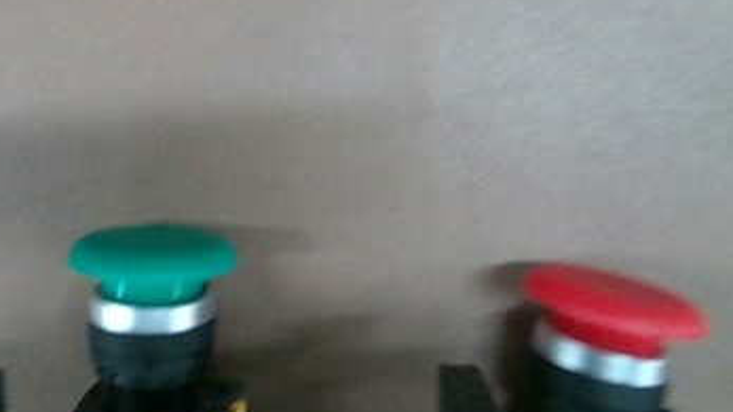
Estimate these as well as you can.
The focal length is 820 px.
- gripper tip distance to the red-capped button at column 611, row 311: 8.2 centimetres
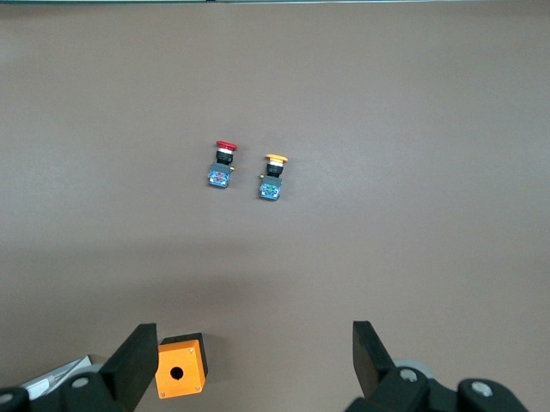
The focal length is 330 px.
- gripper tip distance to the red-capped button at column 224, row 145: 44.6 centimetres
